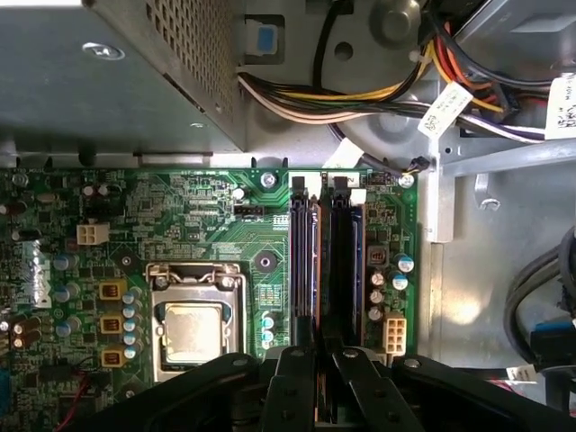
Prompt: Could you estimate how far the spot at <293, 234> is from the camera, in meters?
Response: 0.162 m

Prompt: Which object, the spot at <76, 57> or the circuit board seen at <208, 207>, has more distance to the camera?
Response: the circuit board seen at <208, 207>

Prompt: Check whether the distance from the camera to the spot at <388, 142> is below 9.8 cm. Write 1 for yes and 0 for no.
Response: 0

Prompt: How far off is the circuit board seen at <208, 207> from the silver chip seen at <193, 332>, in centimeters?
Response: 6.7 cm

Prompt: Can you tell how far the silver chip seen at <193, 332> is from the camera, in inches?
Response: 7.4 in

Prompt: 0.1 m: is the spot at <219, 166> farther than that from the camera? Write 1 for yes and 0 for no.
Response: 1

